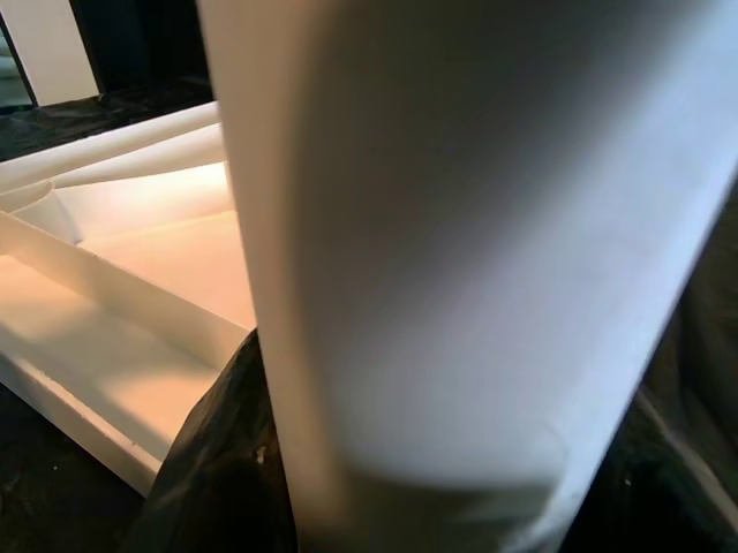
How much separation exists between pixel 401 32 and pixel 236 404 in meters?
0.048

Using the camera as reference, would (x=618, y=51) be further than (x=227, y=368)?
No

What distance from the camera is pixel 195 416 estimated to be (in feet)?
0.205

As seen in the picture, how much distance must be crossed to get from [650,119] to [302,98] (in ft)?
0.118

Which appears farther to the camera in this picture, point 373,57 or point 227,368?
point 227,368

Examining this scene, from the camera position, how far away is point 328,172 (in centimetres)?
5.1

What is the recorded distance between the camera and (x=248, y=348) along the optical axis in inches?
2.68

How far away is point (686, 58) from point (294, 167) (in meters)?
0.040

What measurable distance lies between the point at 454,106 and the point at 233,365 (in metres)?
0.046

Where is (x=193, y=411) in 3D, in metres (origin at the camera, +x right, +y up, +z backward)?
(-0.024, -0.019, -0.064)

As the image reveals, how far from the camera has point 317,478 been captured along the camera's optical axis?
58 millimetres

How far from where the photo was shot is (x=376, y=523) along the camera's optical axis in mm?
58

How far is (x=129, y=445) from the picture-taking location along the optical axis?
12.7cm

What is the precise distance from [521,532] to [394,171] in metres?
0.047

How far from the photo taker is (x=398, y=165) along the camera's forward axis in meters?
0.051

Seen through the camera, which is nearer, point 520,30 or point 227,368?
point 520,30

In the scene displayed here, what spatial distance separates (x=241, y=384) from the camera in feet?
0.208

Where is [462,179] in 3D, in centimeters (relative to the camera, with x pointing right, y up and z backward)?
(1.0, 1.0, -5.1)

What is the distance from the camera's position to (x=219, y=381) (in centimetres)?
6.6

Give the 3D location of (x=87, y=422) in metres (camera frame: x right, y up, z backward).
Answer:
(-0.082, -0.044, -0.135)

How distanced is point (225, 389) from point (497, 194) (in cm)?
4.3
